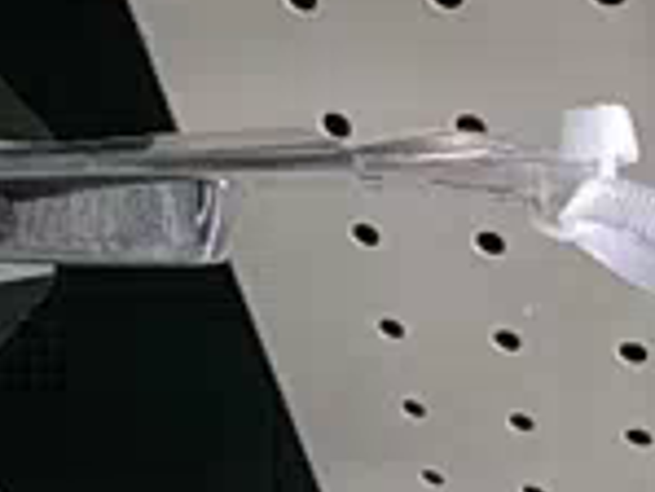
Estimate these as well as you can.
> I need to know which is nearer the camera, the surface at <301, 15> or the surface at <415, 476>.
the surface at <301, 15>
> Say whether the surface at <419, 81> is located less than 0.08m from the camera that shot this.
no
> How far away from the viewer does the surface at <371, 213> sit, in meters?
~0.210m
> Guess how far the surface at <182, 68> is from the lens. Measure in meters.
~0.203m
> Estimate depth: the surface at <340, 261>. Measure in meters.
~0.223m
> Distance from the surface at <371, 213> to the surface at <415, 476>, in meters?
~0.095m
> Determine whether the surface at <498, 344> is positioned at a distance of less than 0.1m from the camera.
no
